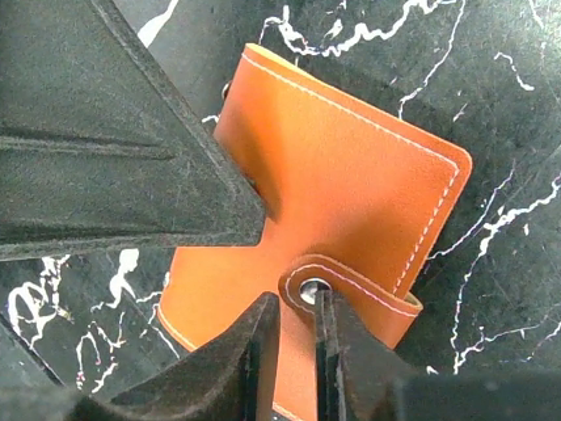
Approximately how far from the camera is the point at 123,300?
22.4cm

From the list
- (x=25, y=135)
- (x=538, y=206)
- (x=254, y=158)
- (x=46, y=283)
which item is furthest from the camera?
(x=46, y=283)

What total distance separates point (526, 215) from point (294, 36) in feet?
0.284

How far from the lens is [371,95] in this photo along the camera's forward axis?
0.152m

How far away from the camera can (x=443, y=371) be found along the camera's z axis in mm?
156

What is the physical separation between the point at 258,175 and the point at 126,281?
0.310 ft

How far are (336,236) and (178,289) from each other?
2.54 inches

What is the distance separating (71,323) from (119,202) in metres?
0.144

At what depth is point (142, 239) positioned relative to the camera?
0.129 m

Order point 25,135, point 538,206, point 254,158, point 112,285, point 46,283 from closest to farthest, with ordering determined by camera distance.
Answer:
point 25,135
point 538,206
point 254,158
point 112,285
point 46,283

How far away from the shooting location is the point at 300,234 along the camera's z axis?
15.3cm

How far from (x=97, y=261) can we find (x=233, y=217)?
0.112 m

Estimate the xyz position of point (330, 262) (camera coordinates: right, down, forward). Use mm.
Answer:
(15, 15, 148)

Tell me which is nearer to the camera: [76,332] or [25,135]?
[25,135]

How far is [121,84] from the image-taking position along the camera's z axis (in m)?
0.117

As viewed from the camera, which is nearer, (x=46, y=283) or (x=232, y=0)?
(x=232, y=0)

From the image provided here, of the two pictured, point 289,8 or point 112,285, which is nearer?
point 289,8

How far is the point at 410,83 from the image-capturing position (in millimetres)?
145

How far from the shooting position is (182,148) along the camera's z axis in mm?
128

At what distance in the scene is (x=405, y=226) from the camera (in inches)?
5.40

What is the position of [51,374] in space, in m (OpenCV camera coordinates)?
(-0.116, 0.083, 0.266)

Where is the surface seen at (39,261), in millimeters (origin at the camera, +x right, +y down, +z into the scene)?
(-112, 24, 248)

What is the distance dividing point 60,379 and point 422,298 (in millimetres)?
194
